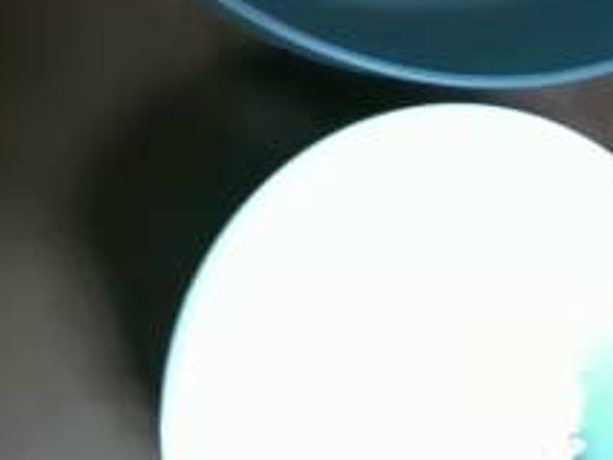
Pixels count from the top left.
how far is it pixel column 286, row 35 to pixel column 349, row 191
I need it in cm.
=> About 3.7 cm
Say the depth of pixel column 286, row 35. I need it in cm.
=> About 17.2 cm
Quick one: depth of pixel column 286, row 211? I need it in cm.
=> About 18.2 cm
